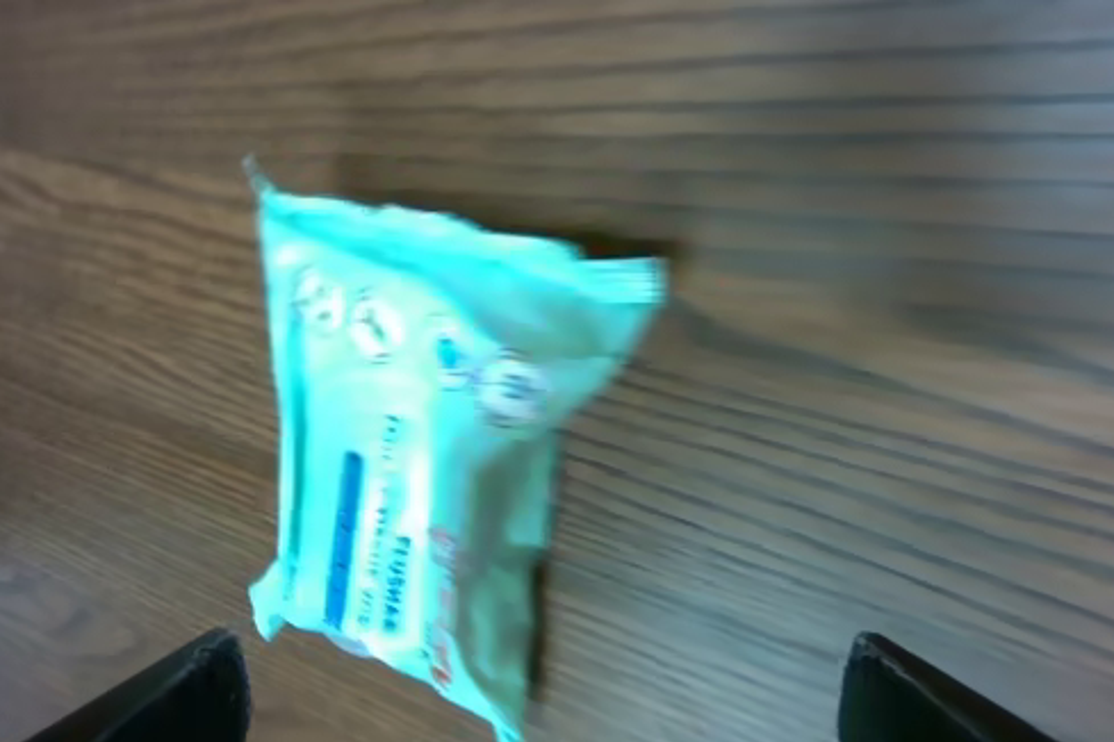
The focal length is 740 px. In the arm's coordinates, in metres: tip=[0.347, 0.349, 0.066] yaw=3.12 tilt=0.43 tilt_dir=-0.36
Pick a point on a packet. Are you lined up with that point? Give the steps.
Packet: at (452, 328)
Spot straight below the gripper: (678, 479)
Offset right in the image ≈ -0.037 m
Offset up in the image ≈ 0.035 m
Image right, in the arm's axes = (cos(yaw), sin(yaw)) = (cos(3.12), sin(3.12)) = (-1.000, 0.022)
Image up, in the arm's axes = (-sin(yaw), cos(yaw)) = (-0.022, -1.000)
Move = offset right · image right + offset up · image up = -0.037 · (-1.000, 0.022) + 0.035 · (-0.022, -1.000) = (0.036, -0.036) m
Target = tip + move = (0.347, 0.349) + (0.036, -0.036) = (0.383, 0.313) m
Distance to move = √(0.036² + (-0.036)²) = 0.051 m
Lined up (within 0.02 m)? 0.051 ≥ 0.02, so no
